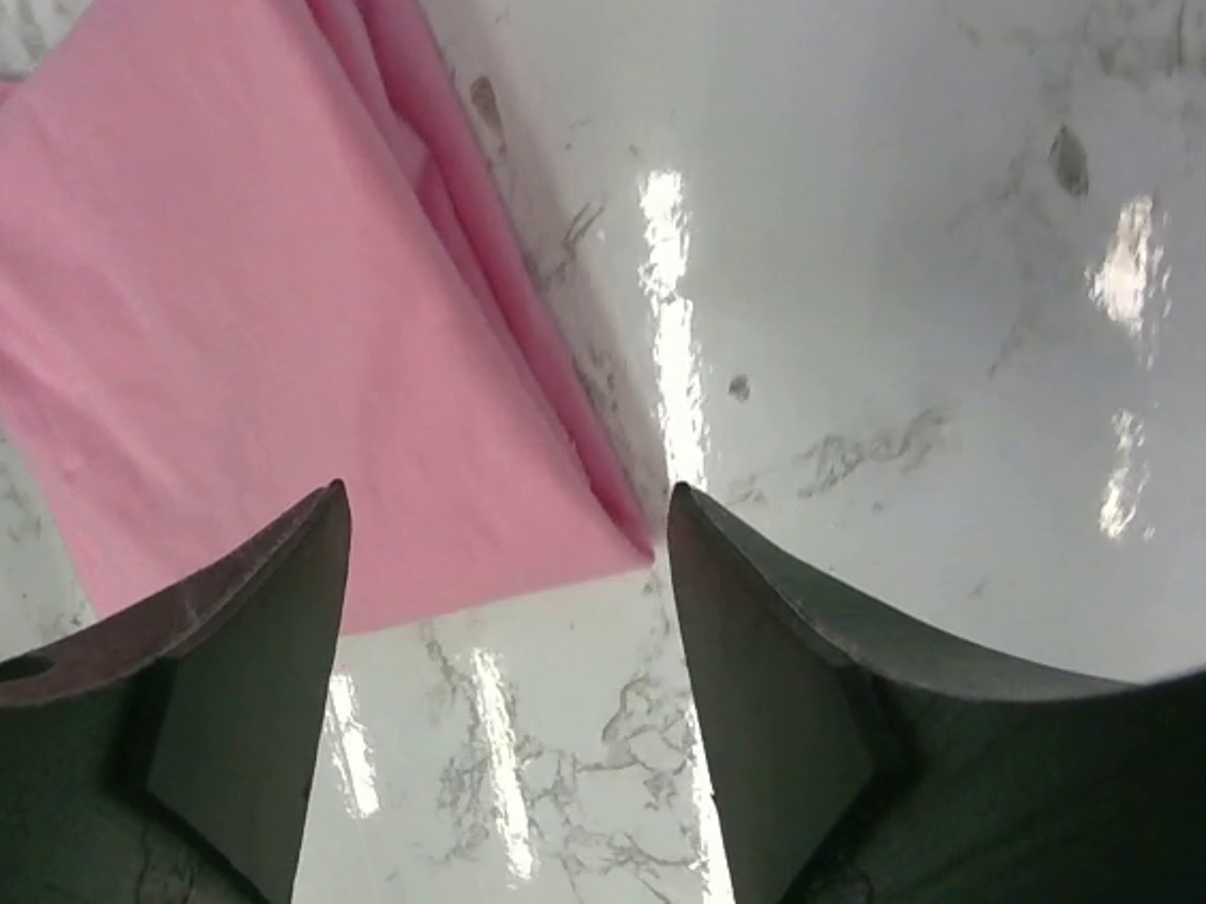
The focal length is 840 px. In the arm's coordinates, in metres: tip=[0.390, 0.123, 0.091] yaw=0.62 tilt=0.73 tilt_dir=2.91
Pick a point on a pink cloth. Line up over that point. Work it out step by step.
Pink cloth: at (214, 251)
Going straight down, the gripper lands at: (664, 386)
Error right in the picture ≈ -0.129 m
Error up in the picture ≈ 0.028 m
Picture right, in the arm's axes = (cos(yaw), sin(yaw)) = (cos(0.62), sin(0.62)) = (0.814, 0.581)
Picture up, in the arm's axes = (-sin(yaw), cos(yaw)) = (-0.581, 0.814)
Move = error right * picture right + error up * picture up = -0.129 * (0.814, 0.581) + 0.028 * (-0.581, 0.814) = (-0.121, -0.052) m
Goal = tip + move = (0.390, 0.123) + (-0.121, -0.052) = (0.269, 0.071) m
Distance to move = sqrt((-0.121)^2 + (-0.052)^2) = 0.132 m
Lined up before the move (within 0.02 m)? 0.132 >= 0.02, so no
